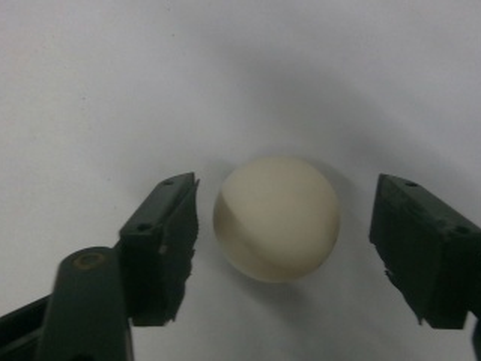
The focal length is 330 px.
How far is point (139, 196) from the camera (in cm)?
12.4
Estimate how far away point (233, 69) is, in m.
0.13
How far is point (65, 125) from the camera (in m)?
0.12
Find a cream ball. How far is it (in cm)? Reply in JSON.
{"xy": [277, 218], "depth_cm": 8.9}
